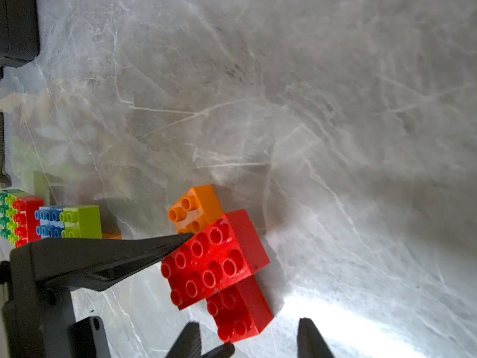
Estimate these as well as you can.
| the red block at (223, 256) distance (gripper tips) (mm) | 48 |
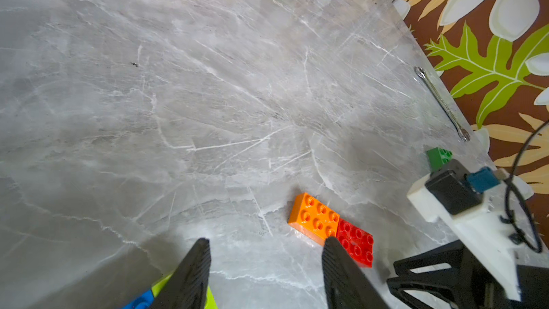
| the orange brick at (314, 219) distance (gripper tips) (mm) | 161 |
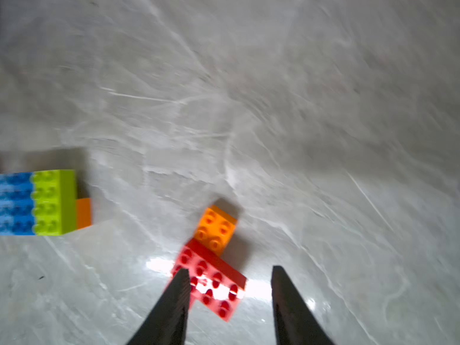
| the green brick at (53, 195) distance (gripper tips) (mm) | 210 |
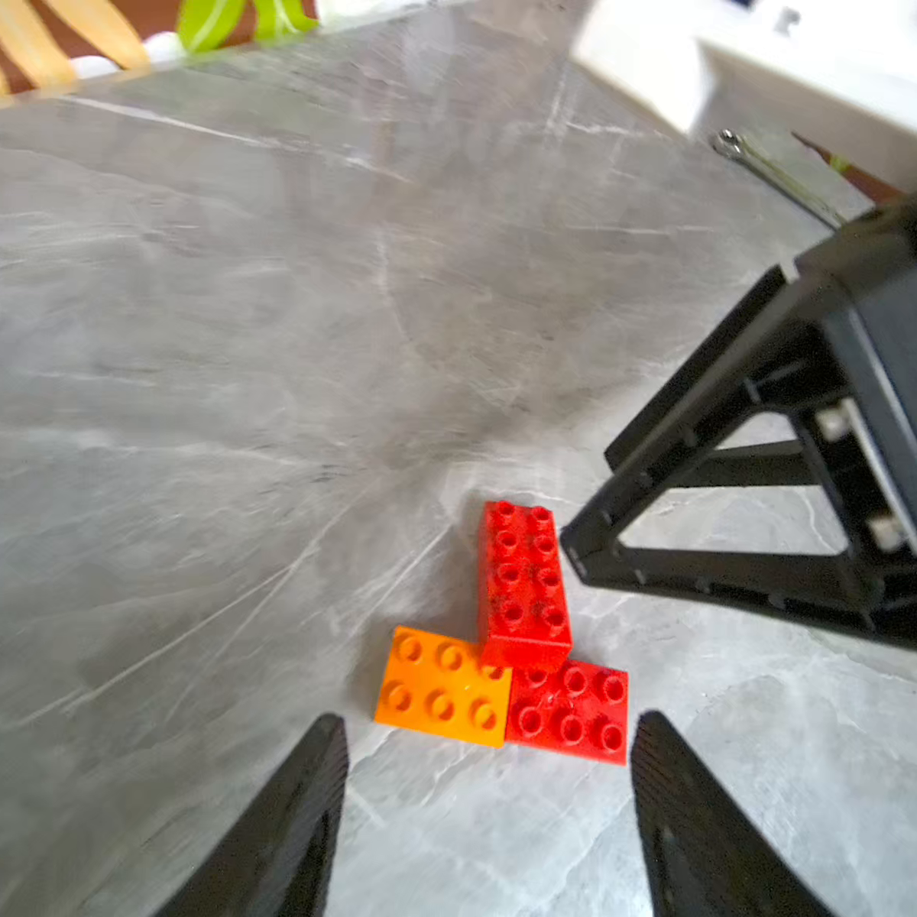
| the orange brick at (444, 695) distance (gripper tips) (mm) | 101 |
